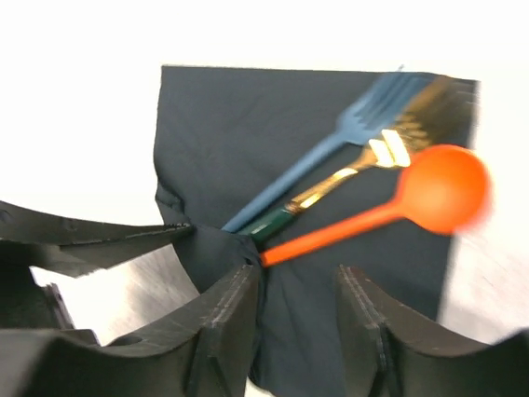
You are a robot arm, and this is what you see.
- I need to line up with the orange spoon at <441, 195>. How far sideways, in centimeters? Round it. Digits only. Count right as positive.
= 7
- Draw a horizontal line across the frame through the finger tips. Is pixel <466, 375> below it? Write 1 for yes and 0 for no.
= 1
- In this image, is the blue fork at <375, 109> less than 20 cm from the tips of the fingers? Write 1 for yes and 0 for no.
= 1
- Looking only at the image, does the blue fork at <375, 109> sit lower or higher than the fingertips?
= higher
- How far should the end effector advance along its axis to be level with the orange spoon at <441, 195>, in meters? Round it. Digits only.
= 0.04
